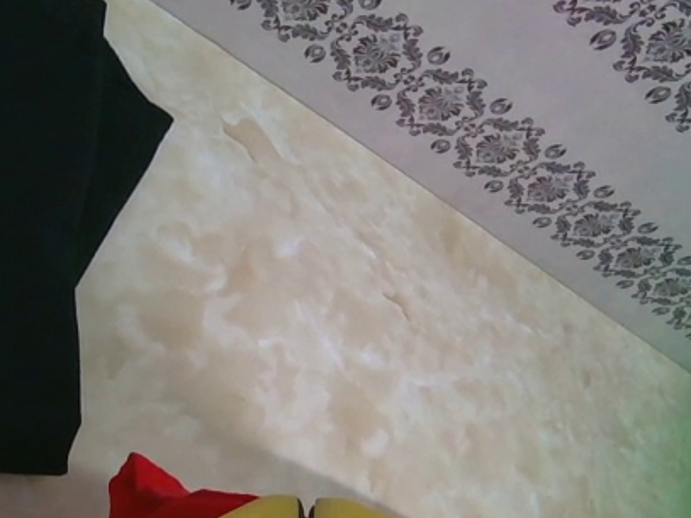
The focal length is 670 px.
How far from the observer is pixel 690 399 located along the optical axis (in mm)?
715

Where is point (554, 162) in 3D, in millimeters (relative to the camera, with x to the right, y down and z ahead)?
(153, -71, 508)

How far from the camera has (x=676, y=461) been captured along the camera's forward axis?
65.3 cm

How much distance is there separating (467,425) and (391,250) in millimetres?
138

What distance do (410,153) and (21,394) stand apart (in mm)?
345

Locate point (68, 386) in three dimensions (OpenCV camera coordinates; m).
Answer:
(-0.116, 0.053, 0.270)

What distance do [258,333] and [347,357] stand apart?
0.221ft

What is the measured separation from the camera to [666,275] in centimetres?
60.2

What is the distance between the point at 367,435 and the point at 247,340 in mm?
101

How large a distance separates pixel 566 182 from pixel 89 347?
0.370 meters

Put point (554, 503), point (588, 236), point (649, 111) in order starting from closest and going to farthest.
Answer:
point (649, 111) → point (554, 503) → point (588, 236)

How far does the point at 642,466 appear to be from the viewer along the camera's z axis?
2.001 feet

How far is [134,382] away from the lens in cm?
33.5

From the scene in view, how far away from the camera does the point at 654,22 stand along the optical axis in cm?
40.4

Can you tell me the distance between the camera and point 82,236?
1.063ft

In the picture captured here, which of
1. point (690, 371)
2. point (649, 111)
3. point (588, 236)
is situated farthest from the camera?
point (690, 371)

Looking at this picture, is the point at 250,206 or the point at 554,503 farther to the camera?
the point at 554,503

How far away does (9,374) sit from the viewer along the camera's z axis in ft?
0.829

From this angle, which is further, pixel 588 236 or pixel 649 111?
pixel 588 236

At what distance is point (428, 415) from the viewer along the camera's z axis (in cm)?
46.1

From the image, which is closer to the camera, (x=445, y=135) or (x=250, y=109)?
(x=250, y=109)

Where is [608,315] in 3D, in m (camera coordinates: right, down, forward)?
(0.255, 0.055, 0.665)

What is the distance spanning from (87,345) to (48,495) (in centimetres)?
7.4
